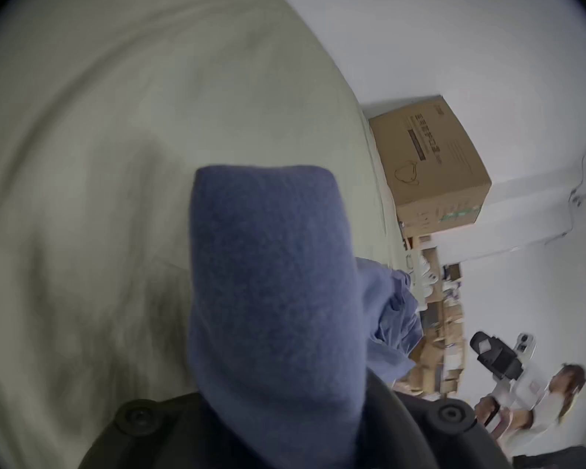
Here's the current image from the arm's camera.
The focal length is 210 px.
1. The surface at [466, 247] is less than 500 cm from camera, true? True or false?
True.
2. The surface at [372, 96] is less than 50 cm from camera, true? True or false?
False.
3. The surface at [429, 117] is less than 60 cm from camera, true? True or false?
False.
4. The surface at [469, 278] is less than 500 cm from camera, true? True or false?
True.
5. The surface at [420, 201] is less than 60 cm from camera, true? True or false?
False.
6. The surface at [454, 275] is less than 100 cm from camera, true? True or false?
False.
